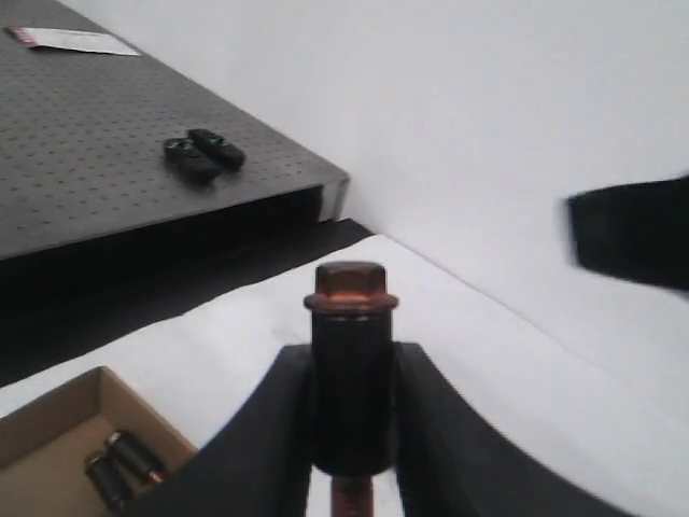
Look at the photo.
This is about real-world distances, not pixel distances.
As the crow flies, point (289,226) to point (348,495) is 663mm.
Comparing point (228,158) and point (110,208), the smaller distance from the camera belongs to point (110,208).
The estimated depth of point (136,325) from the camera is 532mm.
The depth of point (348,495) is 105mm.
